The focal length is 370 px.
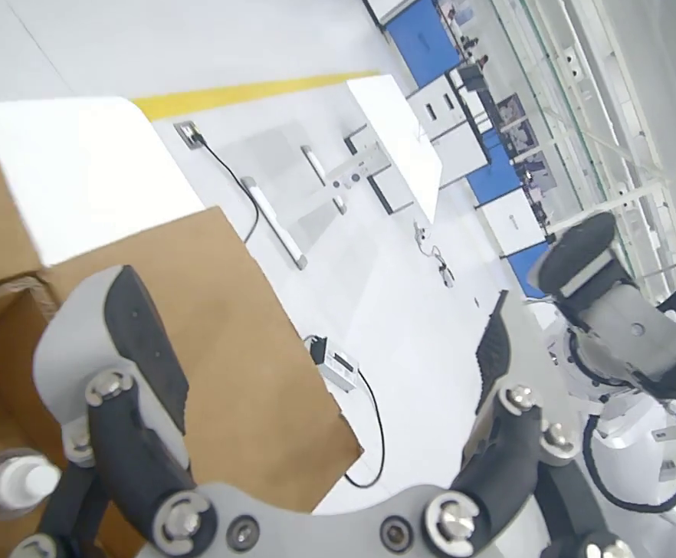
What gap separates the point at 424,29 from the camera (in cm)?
540.1

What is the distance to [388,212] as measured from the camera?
3003mm

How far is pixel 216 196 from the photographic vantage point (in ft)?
4.630

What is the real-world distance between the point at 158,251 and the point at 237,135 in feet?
5.448

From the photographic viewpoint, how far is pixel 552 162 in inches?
230.43

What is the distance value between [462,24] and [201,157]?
19.759ft

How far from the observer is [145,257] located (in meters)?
0.218

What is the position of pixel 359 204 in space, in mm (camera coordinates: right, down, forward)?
(151, -527, 2590)

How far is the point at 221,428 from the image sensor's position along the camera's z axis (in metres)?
0.228

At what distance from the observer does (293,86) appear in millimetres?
2403

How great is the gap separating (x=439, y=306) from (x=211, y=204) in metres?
2.292

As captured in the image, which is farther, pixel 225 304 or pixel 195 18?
pixel 195 18

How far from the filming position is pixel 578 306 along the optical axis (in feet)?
0.790

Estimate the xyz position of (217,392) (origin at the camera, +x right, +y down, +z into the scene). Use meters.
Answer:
(-0.078, 0.074, 0.231)

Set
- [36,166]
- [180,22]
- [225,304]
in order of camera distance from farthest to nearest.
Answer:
[180,22], [36,166], [225,304]

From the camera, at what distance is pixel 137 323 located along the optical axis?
97 millimetres

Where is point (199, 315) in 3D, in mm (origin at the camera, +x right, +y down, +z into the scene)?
(-90, 24, 233)

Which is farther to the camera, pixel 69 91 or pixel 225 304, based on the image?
pixel 69 91

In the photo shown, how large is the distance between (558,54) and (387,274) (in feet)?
17.065

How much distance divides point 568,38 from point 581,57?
0.341 m

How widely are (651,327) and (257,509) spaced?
263 mm

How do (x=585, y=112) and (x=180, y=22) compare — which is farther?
(x=585, y=112)

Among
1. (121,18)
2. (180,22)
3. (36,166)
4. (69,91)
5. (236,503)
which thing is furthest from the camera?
(180,22)
